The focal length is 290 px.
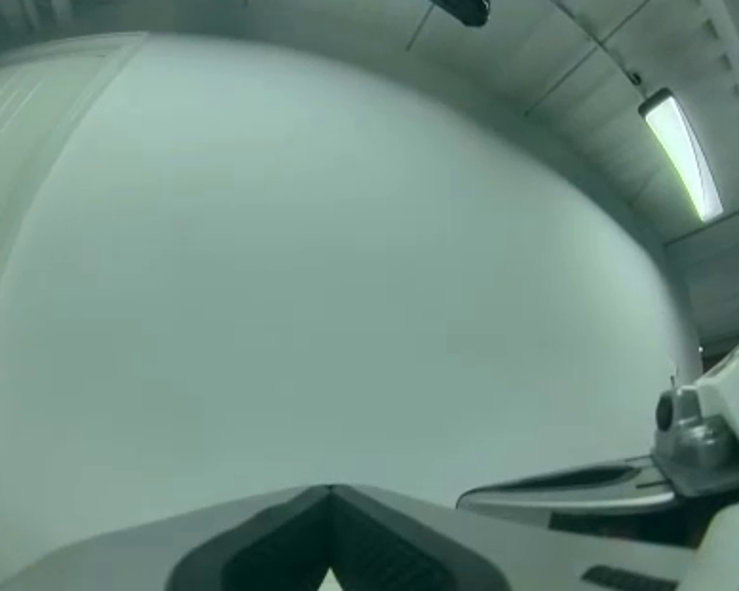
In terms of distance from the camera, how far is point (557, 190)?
1181 millimetres

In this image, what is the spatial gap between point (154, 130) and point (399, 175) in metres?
0.57

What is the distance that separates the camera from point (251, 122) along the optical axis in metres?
0.60

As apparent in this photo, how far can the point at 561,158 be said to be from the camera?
4.572 feet

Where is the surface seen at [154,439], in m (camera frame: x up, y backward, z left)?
(-0.199, -0.304, 0.305)

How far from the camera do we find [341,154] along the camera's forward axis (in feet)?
2.19

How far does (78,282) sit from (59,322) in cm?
7.2

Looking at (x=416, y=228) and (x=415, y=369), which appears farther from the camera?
(x=416, y=228)

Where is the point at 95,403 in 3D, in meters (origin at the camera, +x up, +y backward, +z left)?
(-0.143, -0.282, 0.394)

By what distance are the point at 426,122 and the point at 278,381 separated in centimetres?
90.4

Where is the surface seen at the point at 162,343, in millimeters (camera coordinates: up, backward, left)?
(-63, -361, 311)

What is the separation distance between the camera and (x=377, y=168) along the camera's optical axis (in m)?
0.70

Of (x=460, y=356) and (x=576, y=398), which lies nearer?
(x=460, y=356)

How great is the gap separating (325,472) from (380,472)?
0.10 metres

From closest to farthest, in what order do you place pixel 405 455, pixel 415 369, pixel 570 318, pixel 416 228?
pixel 405 455
pixel 415 369
pixel 416 228
pixel 570 318

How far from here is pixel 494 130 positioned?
1.12 m

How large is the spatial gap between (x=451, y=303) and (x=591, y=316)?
722 mm

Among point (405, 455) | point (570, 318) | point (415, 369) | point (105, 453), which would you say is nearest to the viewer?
point (105, 453)

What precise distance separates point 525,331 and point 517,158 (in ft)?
2.52

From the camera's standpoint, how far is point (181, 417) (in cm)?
33.4

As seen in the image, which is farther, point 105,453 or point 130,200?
point 130,200

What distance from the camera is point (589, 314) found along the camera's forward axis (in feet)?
3.13

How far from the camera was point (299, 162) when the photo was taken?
0.60 m
